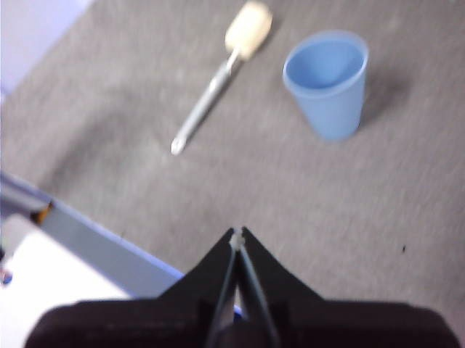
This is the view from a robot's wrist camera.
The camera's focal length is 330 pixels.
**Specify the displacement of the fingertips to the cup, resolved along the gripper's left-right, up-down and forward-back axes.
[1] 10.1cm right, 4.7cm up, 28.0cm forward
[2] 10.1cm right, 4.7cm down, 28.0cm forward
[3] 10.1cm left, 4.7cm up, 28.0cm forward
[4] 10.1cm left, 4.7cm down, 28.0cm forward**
1

